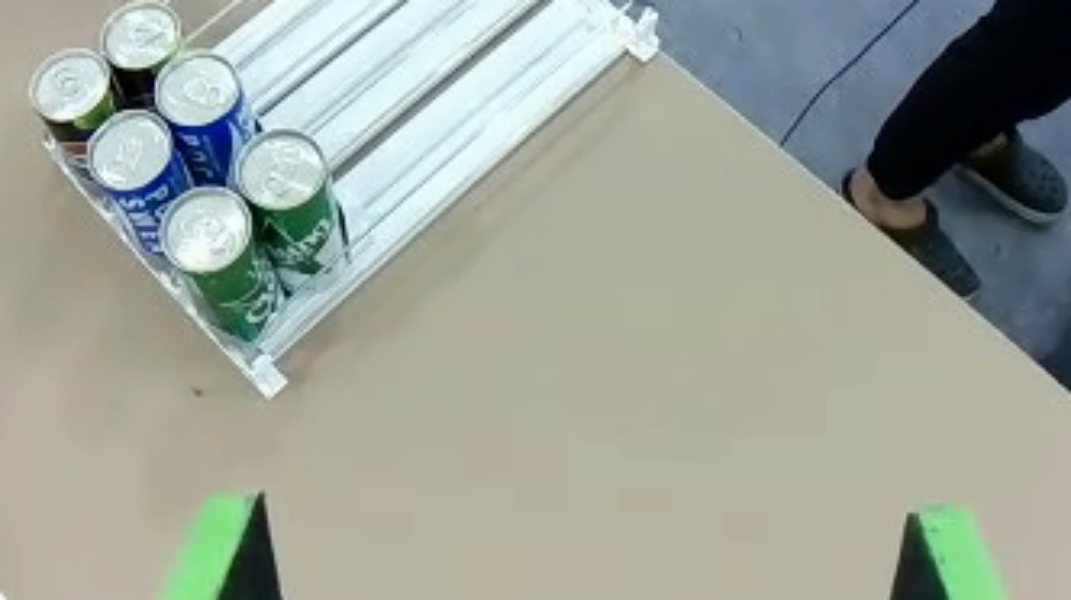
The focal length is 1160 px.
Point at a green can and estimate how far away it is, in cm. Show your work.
Location: (204, 233)
Opposite edges: (187, 284), (259, 248)
Size in the image = sqrt((259 - 187)**2 + (284 - 248)**2) = 80 px
Physical size ~ 4.5 cm
Distance from the camera = focal length * physical size / size in the image = 1160 * 4.5 / 80 = 65.2 cm
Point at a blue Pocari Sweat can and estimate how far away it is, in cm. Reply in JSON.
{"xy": [198, 95], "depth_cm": 65.3}
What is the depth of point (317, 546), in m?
0.685
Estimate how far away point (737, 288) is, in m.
0.775
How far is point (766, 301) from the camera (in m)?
0.772
